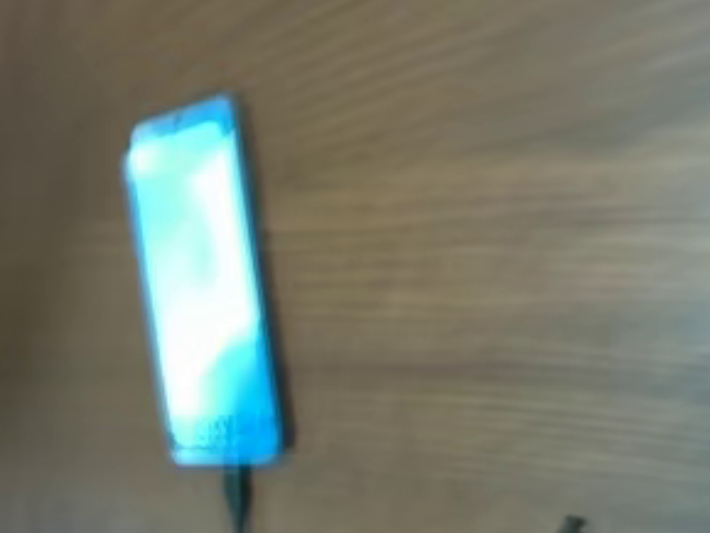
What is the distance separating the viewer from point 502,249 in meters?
0.287

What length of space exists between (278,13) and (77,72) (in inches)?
5.48

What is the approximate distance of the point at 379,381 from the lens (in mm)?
325

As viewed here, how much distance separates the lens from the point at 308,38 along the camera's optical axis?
1.105 feet

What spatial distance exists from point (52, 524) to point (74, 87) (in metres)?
0.247

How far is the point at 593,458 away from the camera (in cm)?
27.0

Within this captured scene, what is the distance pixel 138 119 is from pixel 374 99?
141 millimetres

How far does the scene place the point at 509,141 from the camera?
0.929ft

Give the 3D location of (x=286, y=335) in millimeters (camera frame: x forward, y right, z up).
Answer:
(354, -29, -30)

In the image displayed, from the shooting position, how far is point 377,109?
0.317 m

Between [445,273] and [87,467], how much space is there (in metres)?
0.258

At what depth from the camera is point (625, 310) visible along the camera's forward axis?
0.854ft

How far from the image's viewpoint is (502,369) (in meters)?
0.290

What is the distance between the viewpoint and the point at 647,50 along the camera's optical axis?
0.825 ft

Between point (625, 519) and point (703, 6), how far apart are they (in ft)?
0.561

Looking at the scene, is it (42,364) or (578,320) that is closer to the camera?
(578,320)

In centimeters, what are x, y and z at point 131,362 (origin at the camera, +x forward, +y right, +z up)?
(42.1, -11.3, -5.0)

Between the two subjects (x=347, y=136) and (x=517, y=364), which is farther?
(x=347, y=136)

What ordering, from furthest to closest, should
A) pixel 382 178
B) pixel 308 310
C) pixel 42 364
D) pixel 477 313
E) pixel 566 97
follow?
pixel 42 364 > pixel 308 310 > pixel 382 178 > pixel 477 313 > pixel 566 97

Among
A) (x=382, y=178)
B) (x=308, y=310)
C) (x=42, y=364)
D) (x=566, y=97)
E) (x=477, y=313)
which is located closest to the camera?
(x=566, y=97)

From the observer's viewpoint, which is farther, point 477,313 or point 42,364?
point 42,364

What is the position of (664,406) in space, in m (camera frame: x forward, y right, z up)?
(0.254, 0.103, -0.047)

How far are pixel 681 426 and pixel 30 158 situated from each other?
1.218 ft
